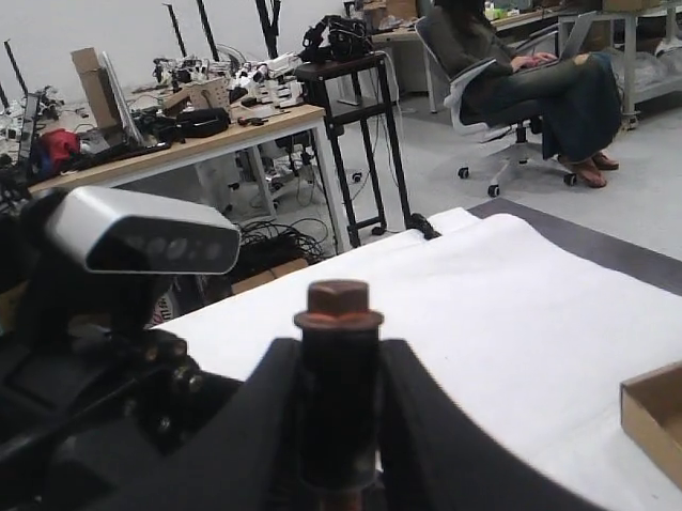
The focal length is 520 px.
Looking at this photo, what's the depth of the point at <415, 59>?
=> roughly 182.2 inches
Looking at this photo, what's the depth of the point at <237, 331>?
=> roughly 24.1 inches
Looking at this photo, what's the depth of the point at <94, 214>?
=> roughly 7.0 inches
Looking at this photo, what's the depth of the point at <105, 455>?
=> roughly 5.7 inches
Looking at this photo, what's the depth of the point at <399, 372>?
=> roughly 3.9 inches
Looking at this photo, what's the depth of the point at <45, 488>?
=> roughly 5.6 inches
